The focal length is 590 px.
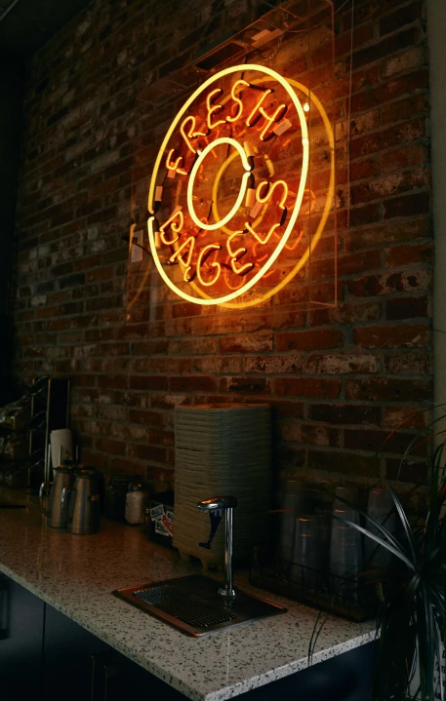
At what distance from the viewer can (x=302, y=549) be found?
1575 millimetres

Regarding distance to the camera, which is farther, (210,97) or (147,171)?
(147,171)

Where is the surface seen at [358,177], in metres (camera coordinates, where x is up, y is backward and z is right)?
(0.52, -1.78, 0.41)

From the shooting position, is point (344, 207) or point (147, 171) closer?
point (344, 207)

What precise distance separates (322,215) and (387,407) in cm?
63

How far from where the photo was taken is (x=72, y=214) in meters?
3.25

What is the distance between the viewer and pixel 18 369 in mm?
3694

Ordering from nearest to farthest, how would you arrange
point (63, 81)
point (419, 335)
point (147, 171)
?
point (419, 335) → point (147, 171) → point (63, 81)

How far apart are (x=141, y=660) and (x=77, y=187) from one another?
8.53 feet

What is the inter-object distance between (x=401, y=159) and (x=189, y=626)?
135cm

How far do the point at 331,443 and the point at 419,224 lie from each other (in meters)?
0.69

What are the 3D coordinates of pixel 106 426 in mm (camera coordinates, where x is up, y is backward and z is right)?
(-365, -2829, -556)

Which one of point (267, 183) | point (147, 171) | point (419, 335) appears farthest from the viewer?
point (147, 171)

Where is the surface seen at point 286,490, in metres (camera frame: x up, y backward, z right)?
(-0.42, -1.77, 0.19)

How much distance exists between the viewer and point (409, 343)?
162cm

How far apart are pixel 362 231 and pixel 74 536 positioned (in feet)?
4.79

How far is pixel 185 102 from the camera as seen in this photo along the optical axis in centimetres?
225

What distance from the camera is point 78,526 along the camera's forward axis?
7.13ft

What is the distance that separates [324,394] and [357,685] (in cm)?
79

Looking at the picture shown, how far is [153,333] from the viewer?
2569 mm

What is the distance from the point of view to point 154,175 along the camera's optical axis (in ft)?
7.70

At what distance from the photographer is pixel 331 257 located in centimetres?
182

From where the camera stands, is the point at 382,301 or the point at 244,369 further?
the point at 244,369
